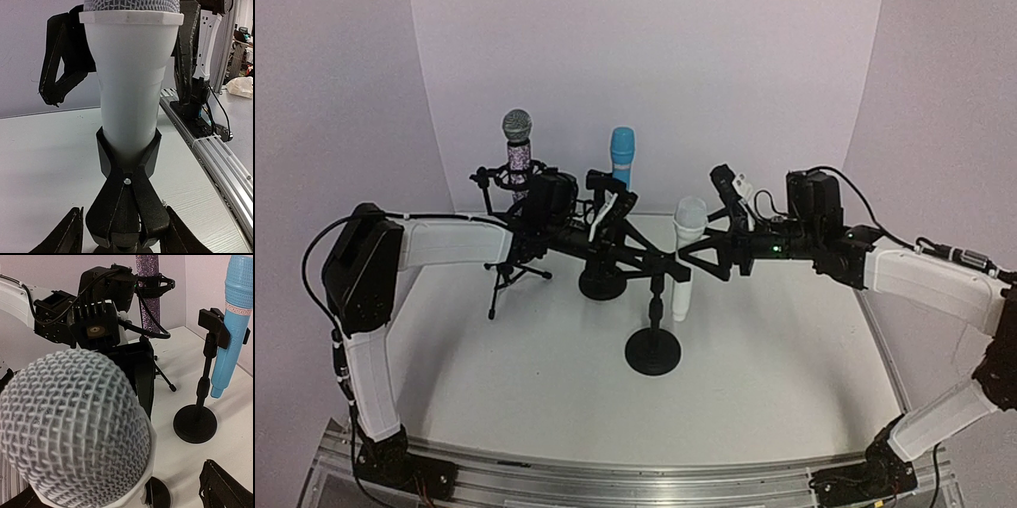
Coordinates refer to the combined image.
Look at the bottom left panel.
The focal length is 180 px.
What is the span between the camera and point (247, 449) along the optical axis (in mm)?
336

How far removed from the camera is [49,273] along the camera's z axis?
514mm

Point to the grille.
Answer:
(75,429)

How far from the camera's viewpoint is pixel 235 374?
1.710ft

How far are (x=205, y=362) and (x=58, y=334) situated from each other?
24.2 cm

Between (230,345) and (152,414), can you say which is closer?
(230,345)

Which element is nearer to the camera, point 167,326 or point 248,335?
point 248,335

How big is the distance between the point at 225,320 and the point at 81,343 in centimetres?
18.0

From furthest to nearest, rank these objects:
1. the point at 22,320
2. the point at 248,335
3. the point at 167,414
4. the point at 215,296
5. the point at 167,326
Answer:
the point at 167,326, the point at 215,296, the point at 167,414, the point at 22,320, the point at 248,335

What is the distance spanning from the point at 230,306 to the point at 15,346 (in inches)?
28.59

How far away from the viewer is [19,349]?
642mm

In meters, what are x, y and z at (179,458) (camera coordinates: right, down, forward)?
(0.114, 0.170, 0.362)

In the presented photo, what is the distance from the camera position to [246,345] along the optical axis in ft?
1.686

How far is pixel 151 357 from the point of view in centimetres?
18.2

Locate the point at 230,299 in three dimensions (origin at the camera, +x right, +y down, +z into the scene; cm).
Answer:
(12.1, -9.7, 17.5)

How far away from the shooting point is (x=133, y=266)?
0.593 meters

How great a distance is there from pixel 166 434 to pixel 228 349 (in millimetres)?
265

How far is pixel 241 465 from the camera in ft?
1.022
